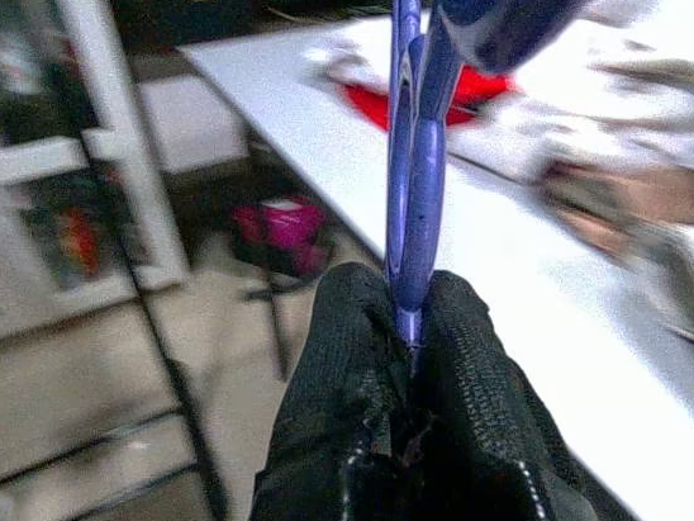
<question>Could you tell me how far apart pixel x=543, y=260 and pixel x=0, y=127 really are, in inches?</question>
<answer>40.5 inches.</answer>
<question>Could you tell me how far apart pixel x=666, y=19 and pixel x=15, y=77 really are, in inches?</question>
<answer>40.2 inches.</answer>
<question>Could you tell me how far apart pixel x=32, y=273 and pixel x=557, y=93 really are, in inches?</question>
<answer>44.1 inches.</answer>
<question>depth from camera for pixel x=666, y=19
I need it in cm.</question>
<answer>36.6 centimetres.</answer>
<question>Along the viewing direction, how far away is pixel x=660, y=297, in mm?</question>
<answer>279 millimetres.</answer>
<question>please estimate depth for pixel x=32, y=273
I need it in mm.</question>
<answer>1110 millimetres.</answer>
